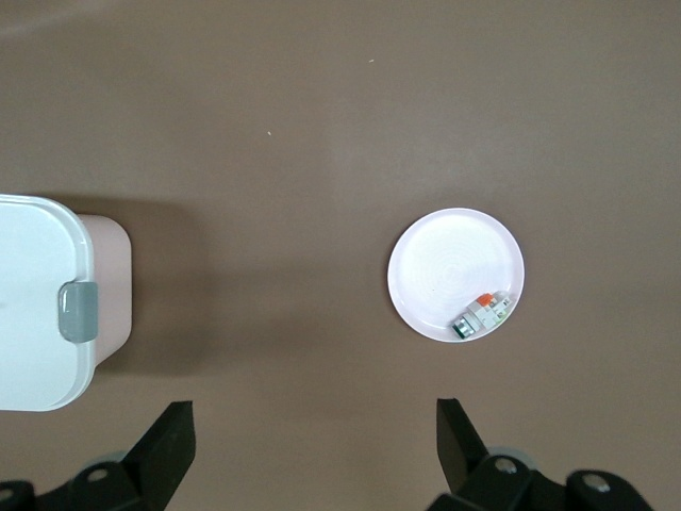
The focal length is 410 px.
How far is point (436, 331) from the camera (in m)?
0.574
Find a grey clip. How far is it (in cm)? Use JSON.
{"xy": [76, 312], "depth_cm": 43.3}
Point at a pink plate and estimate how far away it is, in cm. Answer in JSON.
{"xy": [447, 267], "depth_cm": 57.0}
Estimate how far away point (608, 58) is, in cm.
53.7
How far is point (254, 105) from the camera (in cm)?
55.7
